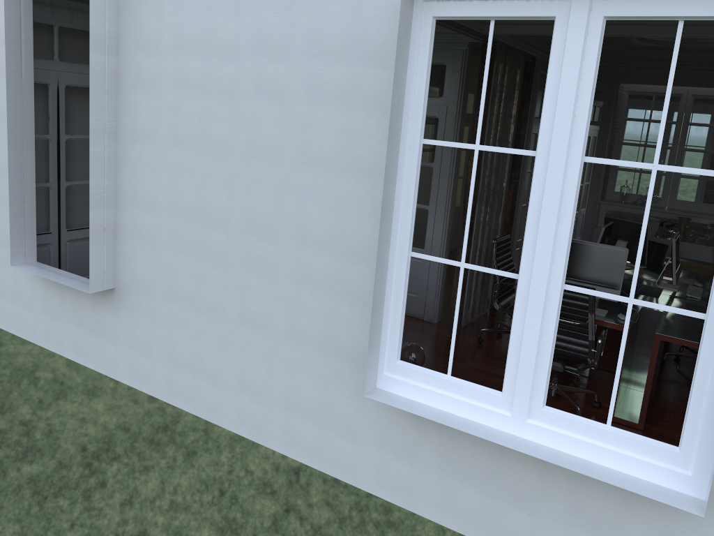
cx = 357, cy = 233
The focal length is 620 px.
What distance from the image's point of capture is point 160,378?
168 inches

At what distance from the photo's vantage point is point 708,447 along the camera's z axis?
2401mm

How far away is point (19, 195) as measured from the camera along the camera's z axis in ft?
15.3

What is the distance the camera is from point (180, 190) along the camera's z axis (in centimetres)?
393

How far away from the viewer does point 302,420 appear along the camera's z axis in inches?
143

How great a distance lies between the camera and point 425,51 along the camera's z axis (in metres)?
2.82

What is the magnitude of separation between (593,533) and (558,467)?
0.32 metres

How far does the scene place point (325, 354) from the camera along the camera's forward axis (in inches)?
137

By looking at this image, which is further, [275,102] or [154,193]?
[154,193]

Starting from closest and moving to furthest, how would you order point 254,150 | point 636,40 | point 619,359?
point 619,359
point 254,150
point 636,40

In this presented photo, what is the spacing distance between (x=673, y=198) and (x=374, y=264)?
19.4ft

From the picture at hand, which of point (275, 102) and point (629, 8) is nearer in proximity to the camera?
point (629, 8)

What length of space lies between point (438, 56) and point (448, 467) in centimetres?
403

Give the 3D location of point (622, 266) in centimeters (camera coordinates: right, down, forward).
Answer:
(202, 25, 470)

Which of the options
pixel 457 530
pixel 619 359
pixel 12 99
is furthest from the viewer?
pixel 12 99

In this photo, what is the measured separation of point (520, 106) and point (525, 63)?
44 centimetres

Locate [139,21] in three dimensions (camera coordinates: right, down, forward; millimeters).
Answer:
(-1386, -1348, 3938)

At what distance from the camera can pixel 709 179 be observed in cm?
746

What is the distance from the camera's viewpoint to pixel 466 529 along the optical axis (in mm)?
3159

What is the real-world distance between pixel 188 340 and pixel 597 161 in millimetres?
2789

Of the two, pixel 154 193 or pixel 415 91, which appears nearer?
pixel 415 91

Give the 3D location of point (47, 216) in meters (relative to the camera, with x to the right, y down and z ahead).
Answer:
(-3.01, -0.17, 6.00)

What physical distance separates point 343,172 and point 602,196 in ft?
18.5
